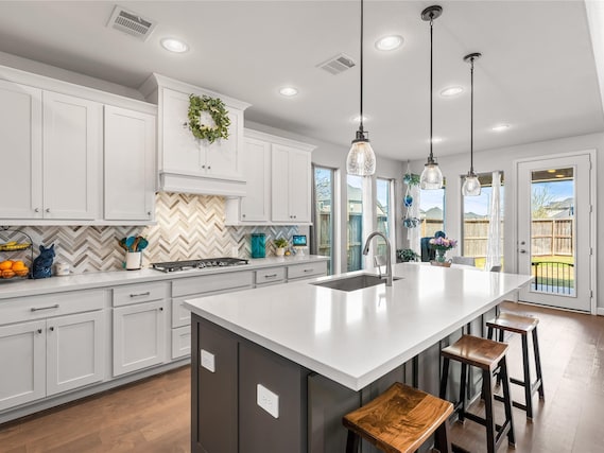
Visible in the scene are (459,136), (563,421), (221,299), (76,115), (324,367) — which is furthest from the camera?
(459,136)

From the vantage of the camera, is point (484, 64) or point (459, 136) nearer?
point (484, 64)

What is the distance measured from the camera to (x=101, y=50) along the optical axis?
255 centimetres

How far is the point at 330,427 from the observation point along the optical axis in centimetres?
129

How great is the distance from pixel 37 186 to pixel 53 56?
1096mm

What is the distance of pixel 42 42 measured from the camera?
246 centimetres

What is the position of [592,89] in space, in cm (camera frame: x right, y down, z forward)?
(292, -137, 320)

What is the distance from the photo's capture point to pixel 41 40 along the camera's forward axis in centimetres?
243

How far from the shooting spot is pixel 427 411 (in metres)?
1.26

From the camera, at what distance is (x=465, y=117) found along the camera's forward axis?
407 centimetres

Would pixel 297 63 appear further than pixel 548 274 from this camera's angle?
No

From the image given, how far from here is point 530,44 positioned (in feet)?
7.82

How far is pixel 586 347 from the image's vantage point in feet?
11.5

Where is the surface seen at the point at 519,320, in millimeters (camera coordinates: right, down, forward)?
(1708, 742, 2509)

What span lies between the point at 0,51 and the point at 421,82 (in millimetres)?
3539

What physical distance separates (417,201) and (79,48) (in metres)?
5.93

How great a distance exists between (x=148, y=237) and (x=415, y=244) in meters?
5.19

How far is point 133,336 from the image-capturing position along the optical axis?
2.72 m

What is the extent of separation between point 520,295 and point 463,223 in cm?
156

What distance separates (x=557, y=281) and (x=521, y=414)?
12.5 feet

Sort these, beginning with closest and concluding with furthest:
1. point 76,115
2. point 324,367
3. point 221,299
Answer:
point 324,367 → point 221,299 → point 76,115

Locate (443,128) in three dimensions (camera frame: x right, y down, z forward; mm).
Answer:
(2017, -1393, 4578)
